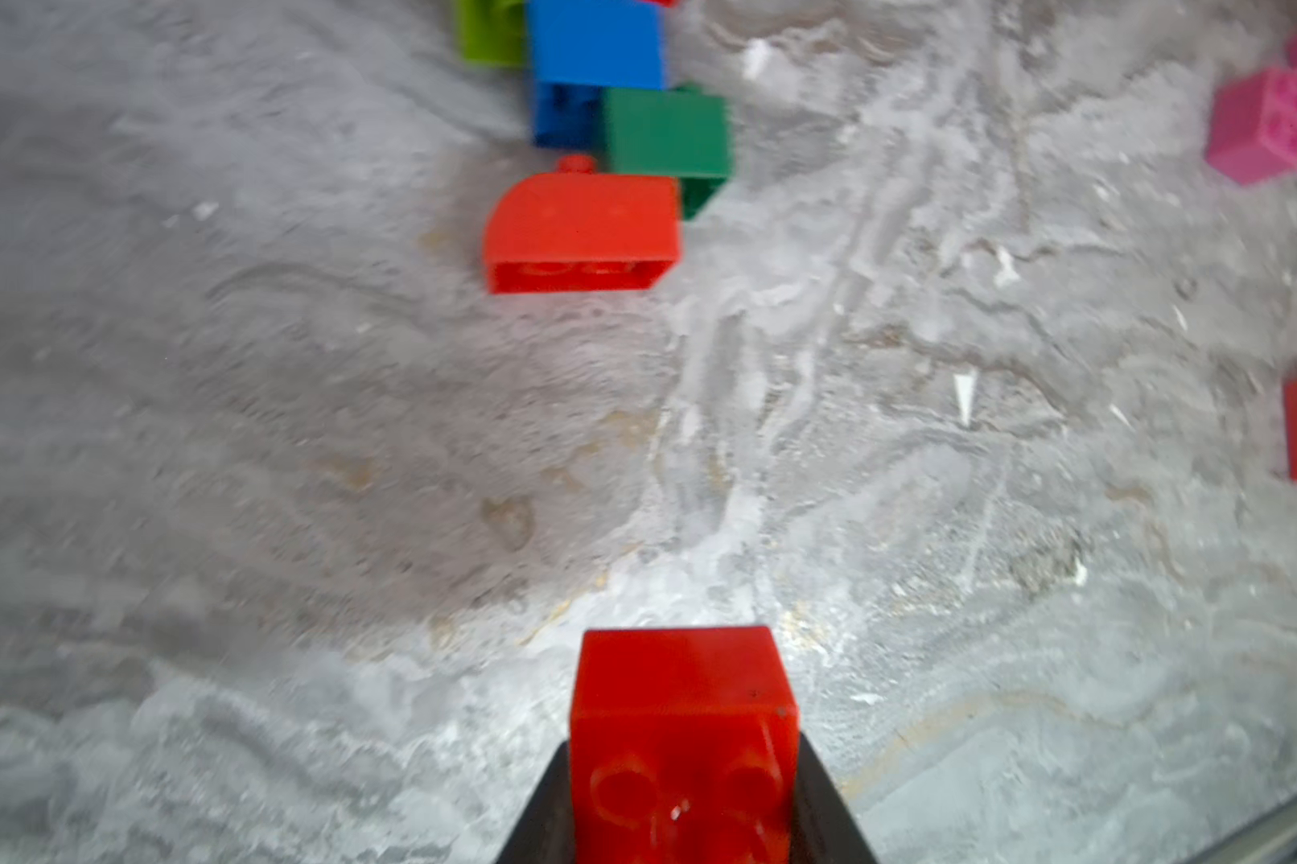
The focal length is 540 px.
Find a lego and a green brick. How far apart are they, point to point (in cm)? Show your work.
Lego: pixel (686, 732), depth ≈ 7.2 cm
Green brick: pixel (664, 129), depth ≈ 13.4 cm
Difference across the image ≈ 10.9 cm
Depth difference = 13.4 − 7.2 = 6.2 cm
Straight-line distance = √(difference across the image² + depth difference²) = √(10.9² + 6.2²) = 12.5 cm
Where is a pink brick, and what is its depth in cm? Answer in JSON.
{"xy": [1266, 135], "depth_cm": 22.1}
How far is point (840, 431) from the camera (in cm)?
18.5
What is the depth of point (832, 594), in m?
0.187
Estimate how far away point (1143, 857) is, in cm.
24.2
